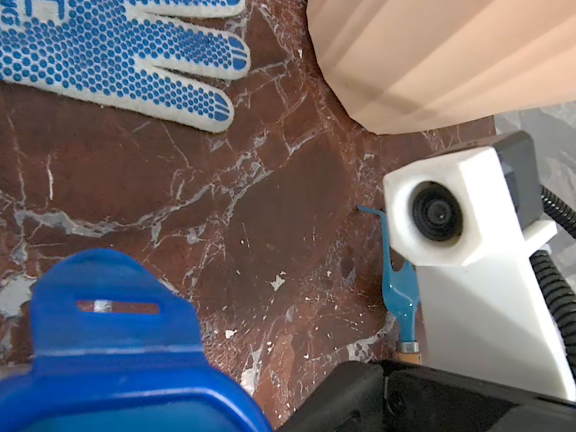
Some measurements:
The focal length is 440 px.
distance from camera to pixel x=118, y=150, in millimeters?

237

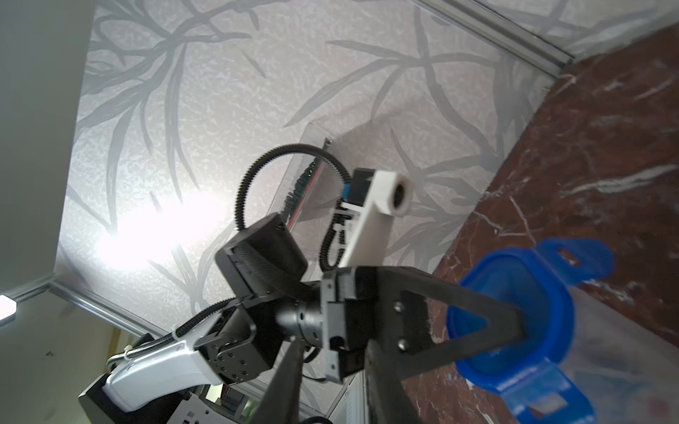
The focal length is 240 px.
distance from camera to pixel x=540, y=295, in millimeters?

131

